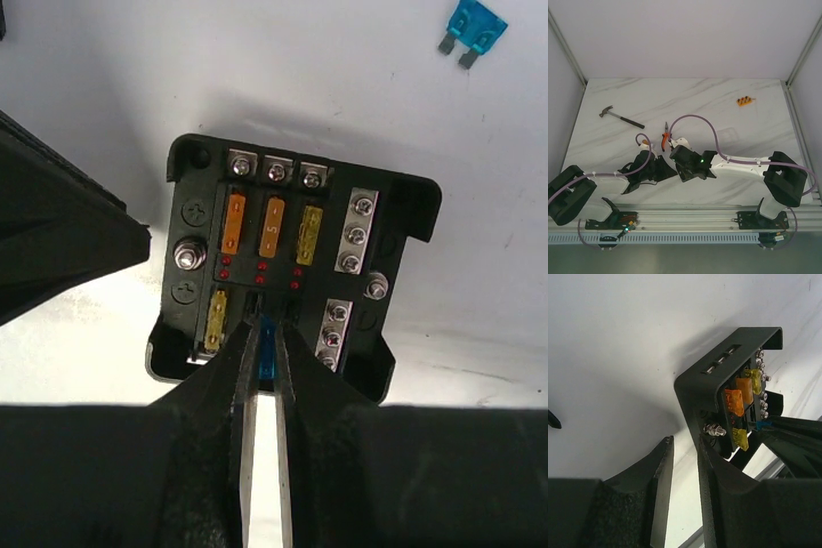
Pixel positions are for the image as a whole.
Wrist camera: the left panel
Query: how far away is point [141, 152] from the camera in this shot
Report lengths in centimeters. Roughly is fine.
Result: 17
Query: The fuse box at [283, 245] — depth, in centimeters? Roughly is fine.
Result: 16
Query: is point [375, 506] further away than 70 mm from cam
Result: No.
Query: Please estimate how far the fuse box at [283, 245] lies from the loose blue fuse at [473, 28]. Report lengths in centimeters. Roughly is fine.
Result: 11
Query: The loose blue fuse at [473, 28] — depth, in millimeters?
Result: 163
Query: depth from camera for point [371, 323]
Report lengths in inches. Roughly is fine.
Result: 7
